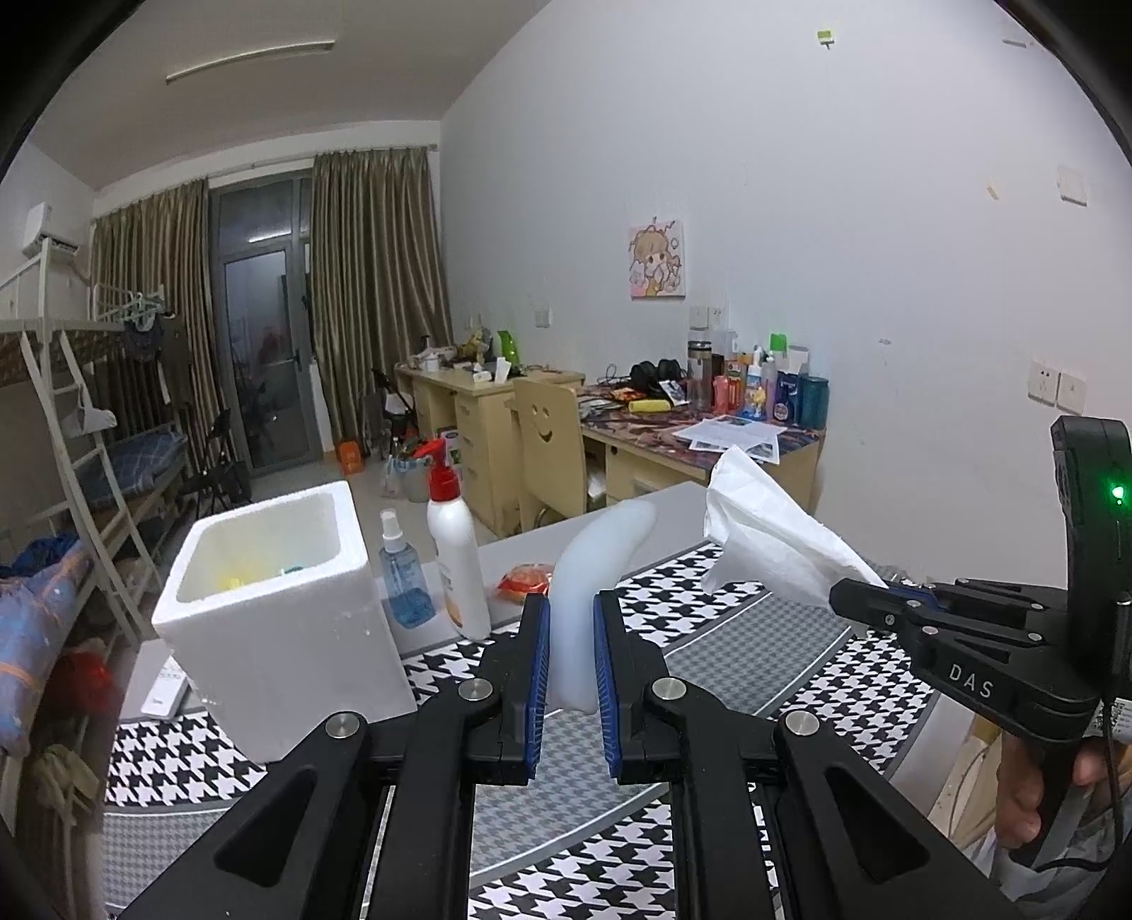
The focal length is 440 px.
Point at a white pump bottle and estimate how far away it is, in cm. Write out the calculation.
Pixel: (457, 560)
Endpoints: (436, 554), (478, 545)
Span in the image = √((478 − 436)² + (554 − 545)²) = 43 px
Real span ≈ 3.9 cm
Distance = focal length × real span / span in the image = 440 × 3.9 / 43 = 39.9 cm
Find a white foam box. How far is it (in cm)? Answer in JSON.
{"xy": [276, 602], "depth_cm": 22.4}
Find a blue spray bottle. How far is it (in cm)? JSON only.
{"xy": [404, 574], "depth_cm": 41.5}
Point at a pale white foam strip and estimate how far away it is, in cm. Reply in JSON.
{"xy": [598, 567], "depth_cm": 13.0}
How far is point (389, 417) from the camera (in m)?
2.950
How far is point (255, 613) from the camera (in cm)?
21.7
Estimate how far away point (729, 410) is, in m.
1.251
